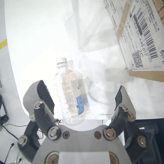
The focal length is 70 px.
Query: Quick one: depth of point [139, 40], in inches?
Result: Roughly 3.6 inches from the viewpoint.
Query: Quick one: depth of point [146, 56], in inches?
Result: Roughly 3.6 inches from the viewpoint.
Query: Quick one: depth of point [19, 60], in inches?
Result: Roughly 11.3 inches from the viewpoint.
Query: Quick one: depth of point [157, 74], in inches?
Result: Roughly 3.1 inches from the viewpoint.
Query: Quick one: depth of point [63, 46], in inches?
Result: Roughly 9.0 inches from the viewpoint.
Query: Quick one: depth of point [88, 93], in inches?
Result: Roughly 9.0 inches from the viewpoint.
